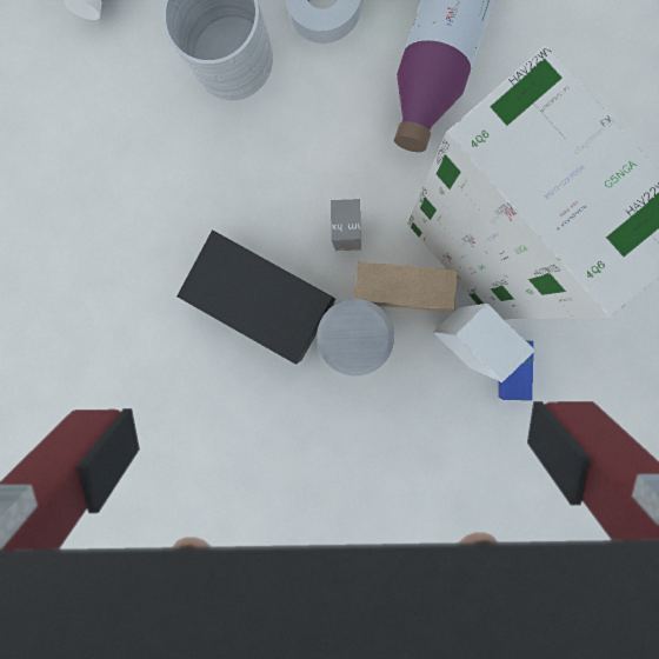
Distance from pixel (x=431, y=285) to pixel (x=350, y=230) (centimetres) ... 8.2
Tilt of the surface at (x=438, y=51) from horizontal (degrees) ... 2
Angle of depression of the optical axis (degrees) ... 85
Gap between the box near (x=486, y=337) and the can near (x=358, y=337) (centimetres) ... 4.4
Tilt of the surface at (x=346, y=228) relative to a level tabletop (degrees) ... 0
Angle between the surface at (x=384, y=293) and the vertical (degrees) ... 90
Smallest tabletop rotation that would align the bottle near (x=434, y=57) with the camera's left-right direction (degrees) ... 72
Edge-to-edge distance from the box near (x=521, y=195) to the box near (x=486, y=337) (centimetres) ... 1.3
